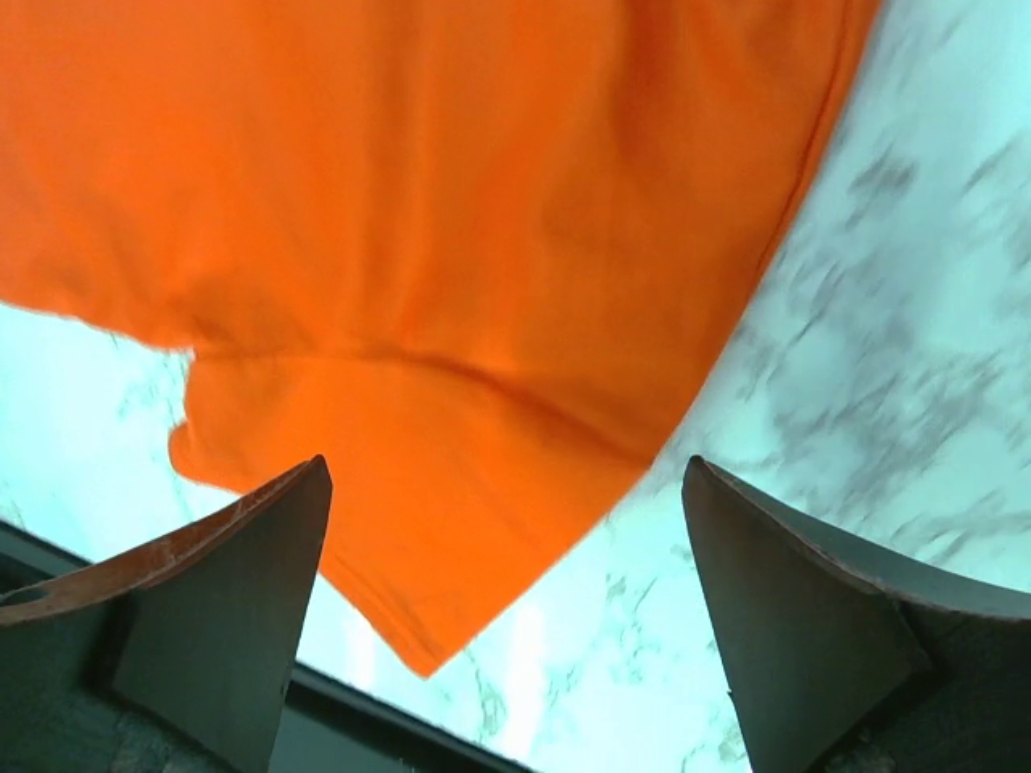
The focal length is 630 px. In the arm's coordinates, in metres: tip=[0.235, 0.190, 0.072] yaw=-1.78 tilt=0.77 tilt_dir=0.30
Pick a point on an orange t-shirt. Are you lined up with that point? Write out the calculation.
Orange t-shirt: at (453, 240)
Where the gripper would land if lowered vertically: (578, 422)
Offset right in the image ≈ -0.041 m
Offset up in the image ≈ 0.056 m
Image right, in the arm's axes = (cos(yaw), sin(yaw)) = (cos(-1.78), sin(-1.78)) = (-0.208, -0.978)
Image up, in the arm's axes = (-sin(yaw), cos(yaw)) = (0.978, -0.208)
Move = offset right × image right + offset up × image up = -0.041 × (-0.208, -0.978) + 0.056 × (0.978, -0.208) = (0.063, 0.028) m
Target = tip + move = (0.235, 0.190) + (0.063, 0.028) = (0.298, 0.218) m
Distance to move = √(0.063² + 0.028²) = 0.069 m
Lined up (within 0.02 m)? 0.069 ≥ 0.02, so no
